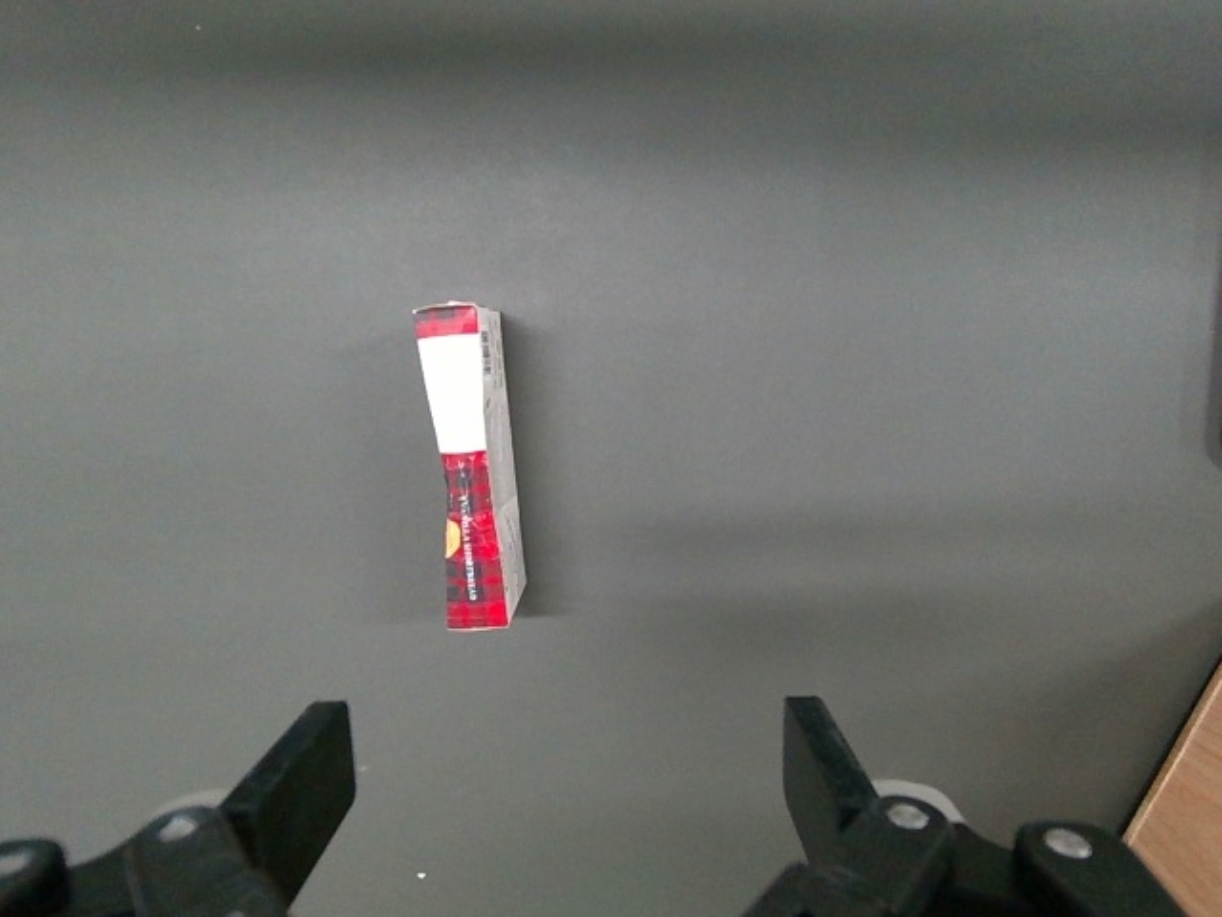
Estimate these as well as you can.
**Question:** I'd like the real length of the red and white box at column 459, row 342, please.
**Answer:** ~21.5 centimetres

